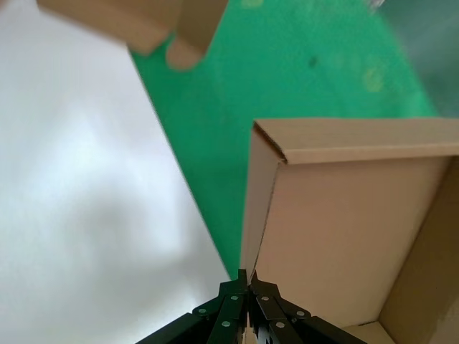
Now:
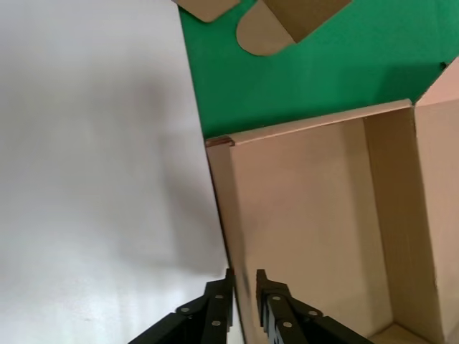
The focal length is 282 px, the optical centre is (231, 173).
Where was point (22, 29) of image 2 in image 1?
[44, 72]
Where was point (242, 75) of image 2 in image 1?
[177, 84]
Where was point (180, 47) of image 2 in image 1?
[135, 72]
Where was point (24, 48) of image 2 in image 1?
[45, 81]
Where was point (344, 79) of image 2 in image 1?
[244, 79]
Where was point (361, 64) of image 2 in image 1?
[253, 70]
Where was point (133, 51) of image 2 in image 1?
[108, 77]
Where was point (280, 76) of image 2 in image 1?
[201, 82]
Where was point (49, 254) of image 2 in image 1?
[73, 194]
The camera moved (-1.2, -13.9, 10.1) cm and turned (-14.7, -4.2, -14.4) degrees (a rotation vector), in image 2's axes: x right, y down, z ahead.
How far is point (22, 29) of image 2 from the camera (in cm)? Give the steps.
Same point in image 1: (44, 72)
Lens distortion: small
Corrected for the turn = (44, 72) rotated by (14.7, 4.2, 14.4) degrees = (89, -61)
Disparity in y = -61 - 29 = -90 px
Pixels from centre = -61 - 173 = -234 px
Depth = (focal length · move down - pixels from centre · move ahead) / disparity = (282 · (-13.9) - (-234) · 10.1) / (-90) = (-3919.8 - (-2363.4)) / (-90) = -1556.4 / (-90) = 17.3 cm
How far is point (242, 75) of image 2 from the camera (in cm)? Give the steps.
Same point in image 1: (177, 84)
Lens distortion: small
Corrected for the turn = (177, 84) rotated by (14.7, 4.2, 14.4) degrees = (229, -13)
Disparity in y = -13 - 75 = -88 px
Pixels from centre = -13 - 173 = -186 px
Depth = (focal length · move down - pixels from centre · move ahead) / disparity = (282 · (-13.9) - (-186) · 10.1) / (-88) = (-3919.8 - (-1878.6)) / (-88) = -2041.2 / (-88) = 23.2 cm
